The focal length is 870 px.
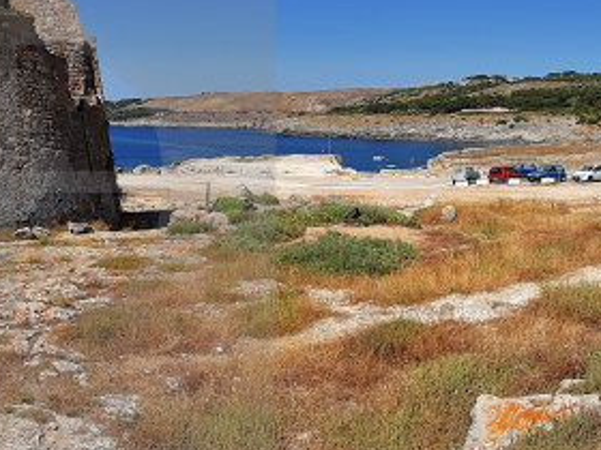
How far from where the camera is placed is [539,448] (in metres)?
5.87

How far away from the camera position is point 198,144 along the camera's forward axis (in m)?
72.1

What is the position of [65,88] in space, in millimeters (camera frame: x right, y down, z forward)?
(-4288, -2491, 15463)

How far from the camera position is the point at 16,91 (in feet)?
47.2

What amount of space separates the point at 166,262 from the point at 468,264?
407 centimetres

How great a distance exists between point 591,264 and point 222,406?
8449 millimetres

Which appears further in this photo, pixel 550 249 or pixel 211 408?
pixel 550 249

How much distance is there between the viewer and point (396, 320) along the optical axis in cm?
944

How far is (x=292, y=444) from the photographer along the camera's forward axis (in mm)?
6031

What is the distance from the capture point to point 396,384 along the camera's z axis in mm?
7283

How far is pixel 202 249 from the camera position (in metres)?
13.3

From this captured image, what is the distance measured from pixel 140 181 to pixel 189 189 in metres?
7.31

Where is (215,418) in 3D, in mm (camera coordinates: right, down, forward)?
(-645, 1341, 6247)

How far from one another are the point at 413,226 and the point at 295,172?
84.8 feet

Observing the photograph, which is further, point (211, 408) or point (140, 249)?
point (140, 249)

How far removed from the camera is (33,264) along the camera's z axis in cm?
1167

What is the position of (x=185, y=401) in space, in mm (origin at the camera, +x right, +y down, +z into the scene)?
(-925, 1348, 6796)

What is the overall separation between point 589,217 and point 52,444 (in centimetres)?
1696

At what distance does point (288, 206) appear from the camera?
916 inches

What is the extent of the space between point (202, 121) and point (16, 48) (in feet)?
12.9
